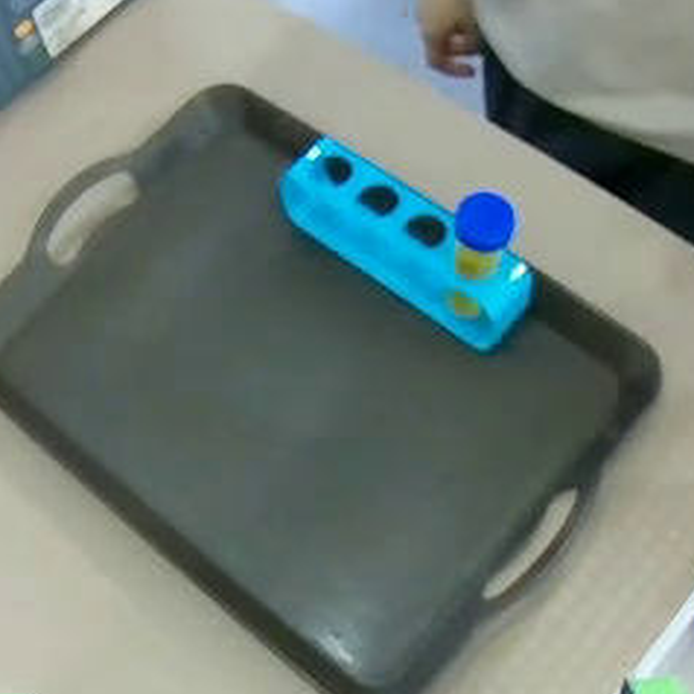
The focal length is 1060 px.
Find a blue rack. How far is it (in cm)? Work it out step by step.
Location: (351, 202)
Opposite edges: (291, 163), (518, 318)
Size in the image = √((518 - 291)² + (318 - 163)²) = 275 px
Physical size ≈ 17.7 cm
Distance = focal length × physical size / size in the image = 1060 × 17.7 / 275 = 68.2 cm
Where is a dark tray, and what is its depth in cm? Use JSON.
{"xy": [336, 465], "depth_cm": 64.8}
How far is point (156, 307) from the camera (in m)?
0.707
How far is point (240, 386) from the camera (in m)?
0.676
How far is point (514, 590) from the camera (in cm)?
57.3
